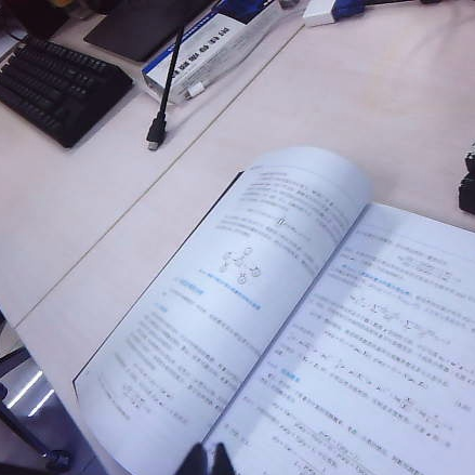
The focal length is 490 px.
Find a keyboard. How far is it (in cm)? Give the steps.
Position in the image: (58, 87)
Edge pixels: (32, 123), (82, 54)
Size in pixels = √((82 − 32)² + (123 − 54)²) = 85 px
Real size ≈ 13.4 cm
Distance = focal length × real size / size in pixels = 490 × 13.4 / 85 = 77.2 cm
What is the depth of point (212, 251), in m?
0.373
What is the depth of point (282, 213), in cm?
36.0
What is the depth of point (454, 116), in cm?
42.9
